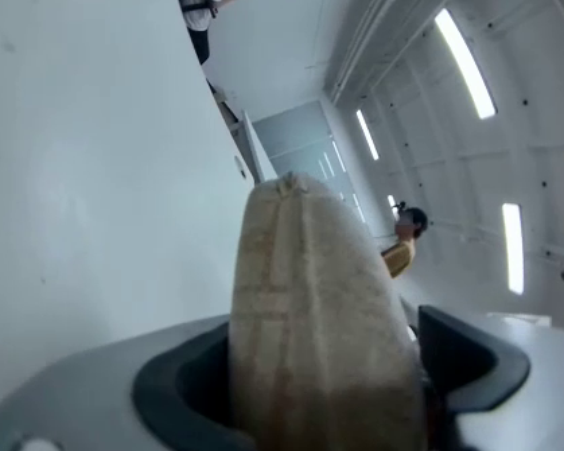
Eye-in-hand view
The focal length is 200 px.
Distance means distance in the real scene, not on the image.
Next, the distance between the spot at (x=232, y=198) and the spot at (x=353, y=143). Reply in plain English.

Straight-line distance, the spot at (x=232, y=198) to the spot at (x=353, y=143): 5.06 meters.

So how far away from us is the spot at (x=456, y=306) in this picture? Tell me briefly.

The spot at (x=456, y=306) is at a depth of 2.95 meters.

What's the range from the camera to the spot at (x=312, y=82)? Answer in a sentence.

In camera coordinates, the spot at (x=312, y=82) has a depth of 3.98 meters.

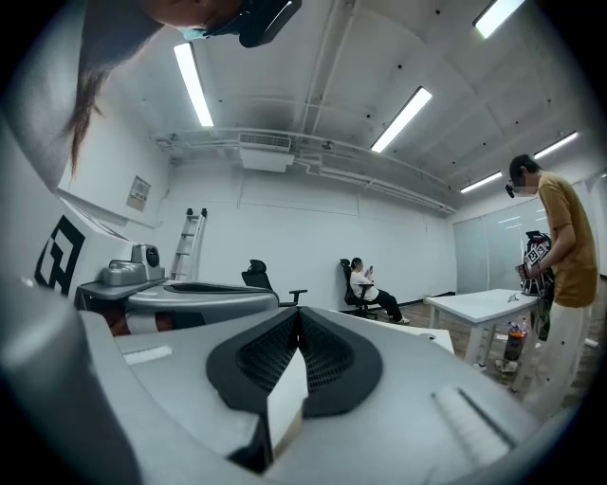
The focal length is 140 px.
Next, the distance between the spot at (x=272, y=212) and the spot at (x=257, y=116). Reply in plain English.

Straight-line distance, the spot at (x=272, y=212) to the spot at (x=257, y=116): 1.76 meters.

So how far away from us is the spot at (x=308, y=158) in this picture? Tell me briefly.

The spot at (x=308, y=158) is at a depth of 2.41 meters.

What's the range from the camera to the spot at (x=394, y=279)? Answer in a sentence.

In camera coordinates, the spot at (x=394, y=279) has a depth of 2.79 meters.

